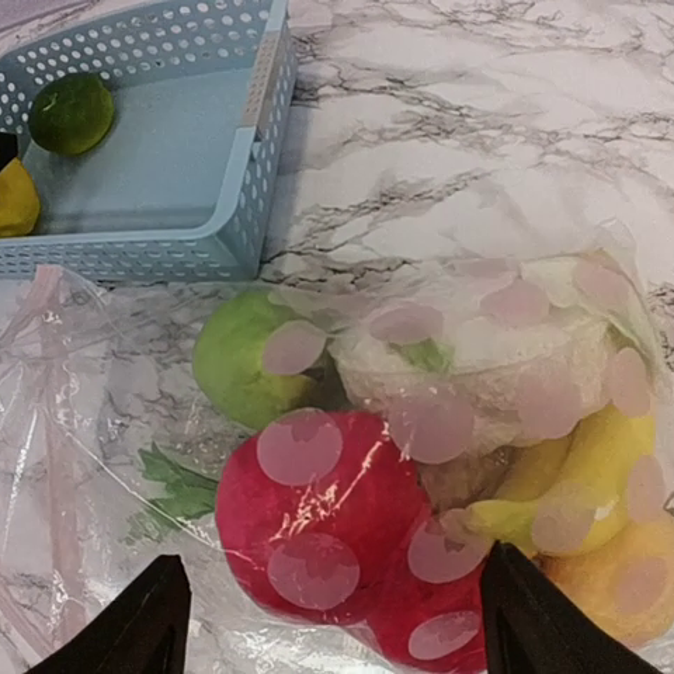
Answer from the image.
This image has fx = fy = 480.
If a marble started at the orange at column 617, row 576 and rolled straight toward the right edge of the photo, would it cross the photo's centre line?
no
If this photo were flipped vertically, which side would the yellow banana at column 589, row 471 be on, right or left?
right
